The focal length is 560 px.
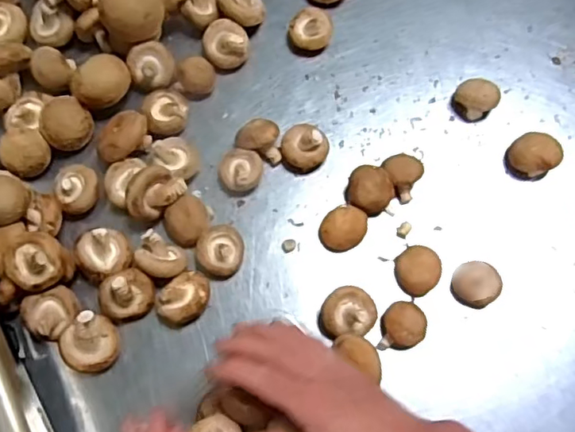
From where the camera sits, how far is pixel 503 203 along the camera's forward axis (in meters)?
0.541

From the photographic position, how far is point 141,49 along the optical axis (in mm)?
569

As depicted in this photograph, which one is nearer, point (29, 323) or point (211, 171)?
point (29, 323)

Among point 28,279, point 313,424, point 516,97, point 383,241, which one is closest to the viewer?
point 313,424

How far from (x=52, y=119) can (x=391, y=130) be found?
1.098ft

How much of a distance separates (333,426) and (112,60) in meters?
0.409

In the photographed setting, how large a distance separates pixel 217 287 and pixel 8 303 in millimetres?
184

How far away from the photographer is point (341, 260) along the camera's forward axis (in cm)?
52.3

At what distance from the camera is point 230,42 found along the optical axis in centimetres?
57.0

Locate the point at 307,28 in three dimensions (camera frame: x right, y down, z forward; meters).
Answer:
(0.021, -0.198, 0.587)

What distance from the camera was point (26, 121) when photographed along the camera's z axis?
557 mm

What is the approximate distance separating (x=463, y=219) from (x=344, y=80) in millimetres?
192

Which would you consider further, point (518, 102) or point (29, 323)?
point (518, 102)

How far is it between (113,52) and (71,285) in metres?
0.255

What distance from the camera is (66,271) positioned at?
1.602 ft

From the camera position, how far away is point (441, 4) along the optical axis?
24.73 inches

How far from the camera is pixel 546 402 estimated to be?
18.85 inches

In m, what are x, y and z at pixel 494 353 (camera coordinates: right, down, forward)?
(0.183, 0.122, 0.492)

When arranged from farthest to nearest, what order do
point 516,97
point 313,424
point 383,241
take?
point 516,97 > point 383,241 > point 313,424

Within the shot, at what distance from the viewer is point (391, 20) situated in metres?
0.619

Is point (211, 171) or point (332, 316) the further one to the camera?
point (211, 171)

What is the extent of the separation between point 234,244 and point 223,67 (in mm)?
199

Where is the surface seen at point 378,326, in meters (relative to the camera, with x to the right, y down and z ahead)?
(0.081, 0.099, 0.497)
